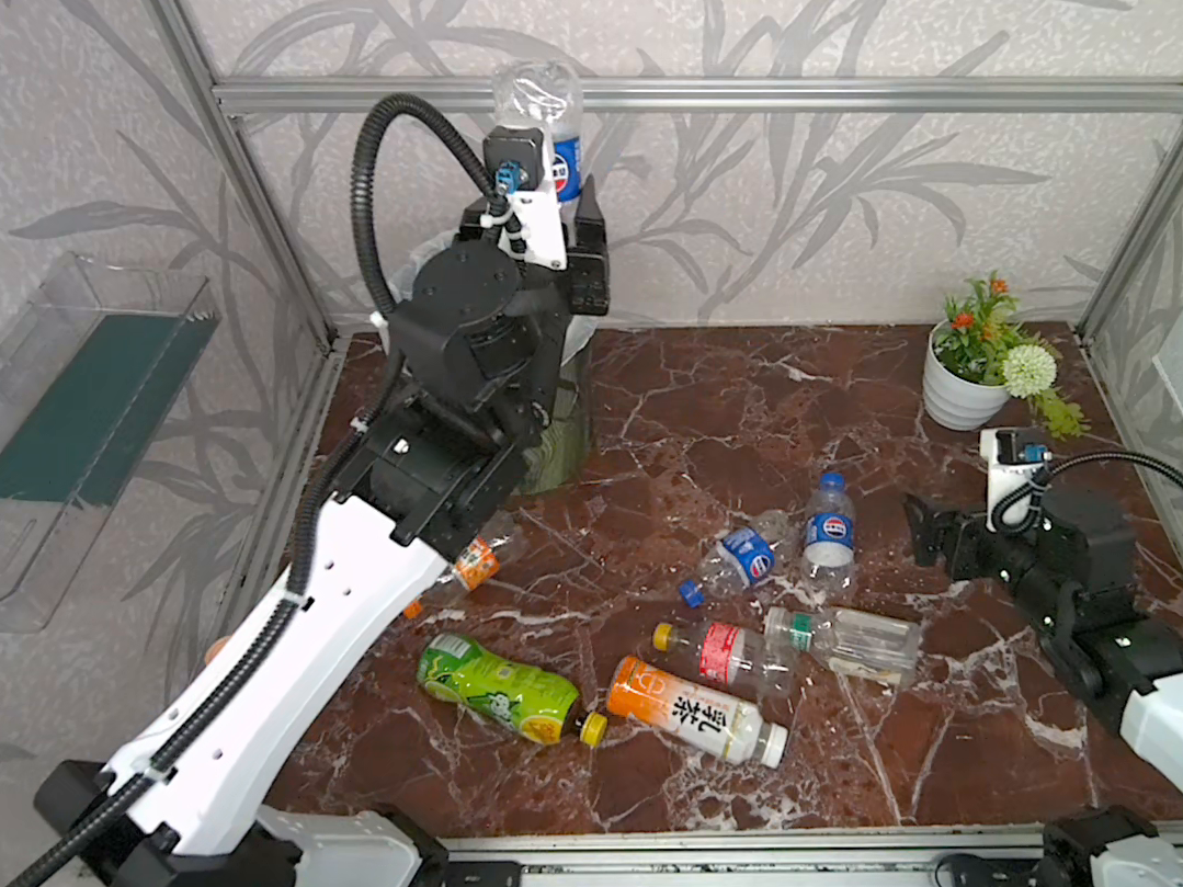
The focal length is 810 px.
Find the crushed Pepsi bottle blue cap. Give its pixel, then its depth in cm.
(746, 556), 94.0 cm
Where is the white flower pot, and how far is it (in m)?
(958, 401), 1.053 m
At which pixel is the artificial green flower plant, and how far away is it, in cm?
(984, 333), 100.9 cm
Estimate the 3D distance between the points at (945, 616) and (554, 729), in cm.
46.4
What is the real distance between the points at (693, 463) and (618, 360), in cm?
22.5
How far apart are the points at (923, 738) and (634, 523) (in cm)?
41.0
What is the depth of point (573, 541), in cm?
100.2
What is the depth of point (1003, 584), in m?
0.702
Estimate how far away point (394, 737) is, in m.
0.856
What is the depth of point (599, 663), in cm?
90.3
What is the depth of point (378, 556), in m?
0.432
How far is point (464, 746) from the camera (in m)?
0.848
